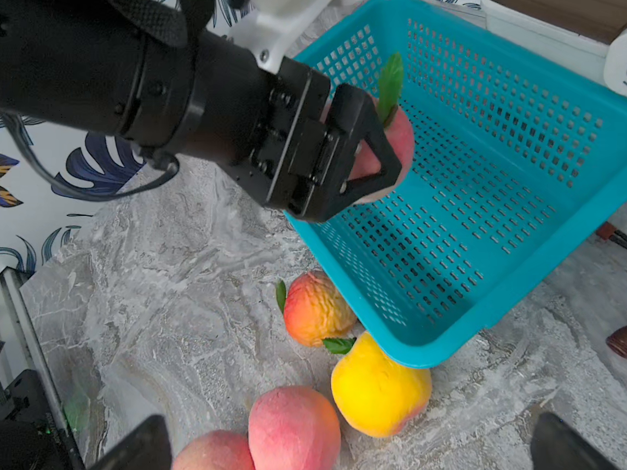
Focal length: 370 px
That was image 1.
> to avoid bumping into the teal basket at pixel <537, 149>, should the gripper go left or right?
Left.
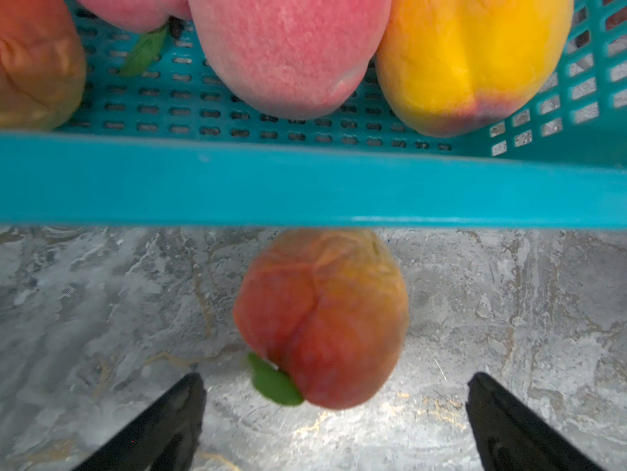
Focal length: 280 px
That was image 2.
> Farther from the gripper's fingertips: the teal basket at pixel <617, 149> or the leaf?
The teal basket.
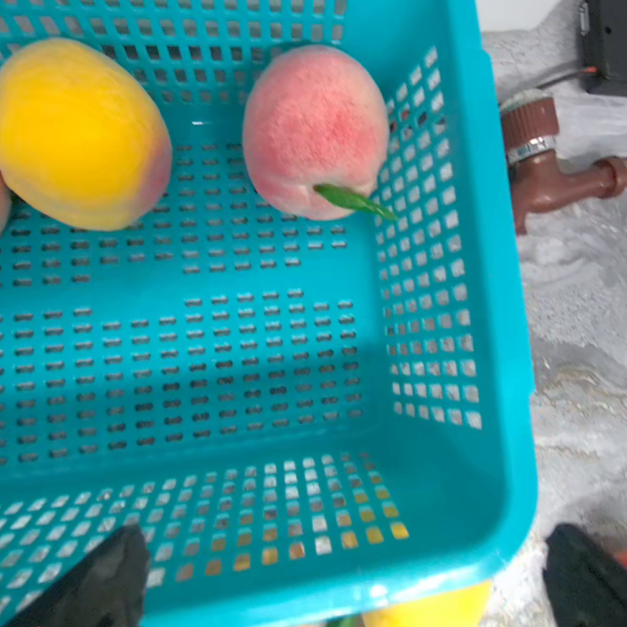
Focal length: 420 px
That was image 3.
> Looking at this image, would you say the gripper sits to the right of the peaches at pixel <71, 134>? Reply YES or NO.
YES.
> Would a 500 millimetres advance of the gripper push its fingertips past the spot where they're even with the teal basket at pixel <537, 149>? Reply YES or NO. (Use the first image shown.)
YES.
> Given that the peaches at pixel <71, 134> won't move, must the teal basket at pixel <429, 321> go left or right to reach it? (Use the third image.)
Left.
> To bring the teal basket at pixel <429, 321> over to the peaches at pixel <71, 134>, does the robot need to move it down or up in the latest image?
Up.
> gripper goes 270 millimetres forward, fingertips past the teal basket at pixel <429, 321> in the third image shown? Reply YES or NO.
YES.
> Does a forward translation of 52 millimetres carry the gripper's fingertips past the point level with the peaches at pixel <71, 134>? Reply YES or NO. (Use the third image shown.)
NO.
